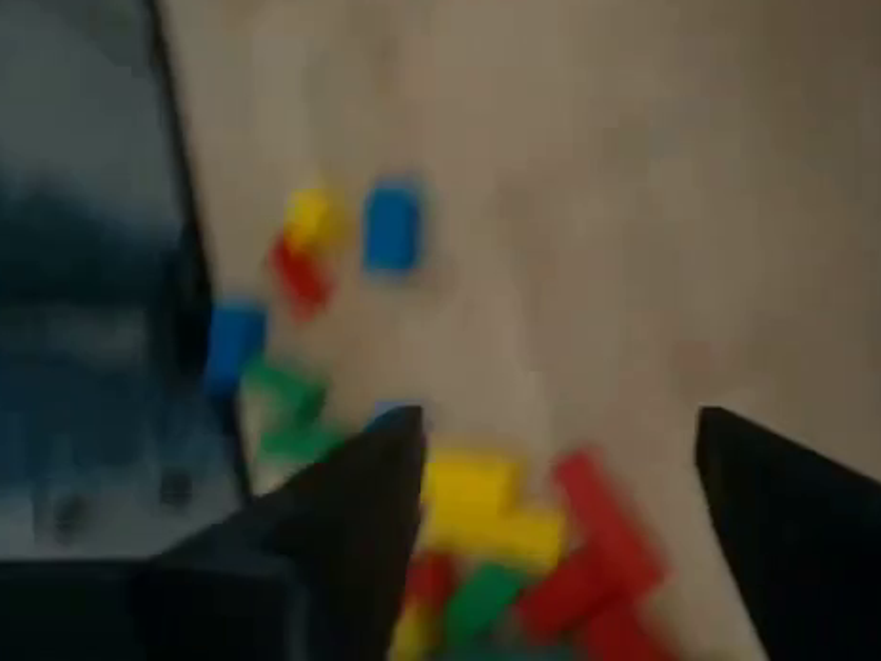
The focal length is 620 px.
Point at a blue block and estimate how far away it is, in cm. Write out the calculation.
Position in the image: (240, 320)
Opposite edges: (229, 394), (241, 301)
Apparent size = sqrt((241 - 229)^2 + (394 - 301)^2) = 94 px
Real size ≈ 6.9 cm
Depth = focal length * real size / apparent size = 620 * 6.9 / 94 = 45.5 cm
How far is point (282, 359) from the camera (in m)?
0.475
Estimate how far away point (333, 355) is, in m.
0.458
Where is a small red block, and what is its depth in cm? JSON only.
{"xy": [621, 625], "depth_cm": 36.2}
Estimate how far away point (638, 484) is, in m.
0.379
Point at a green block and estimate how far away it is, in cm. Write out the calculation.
Position in the image: (486, 595)
Opposite edges: (461, 585), (496, 620)
Apparent size = sqrt((496 - 461)^2 + (620 - 585)^2) = 49 px
Real size ≈ 3.0 cm
Depth = focal length * real size / apparent size = 620 * 3.0 / 49 = 38.0 cm
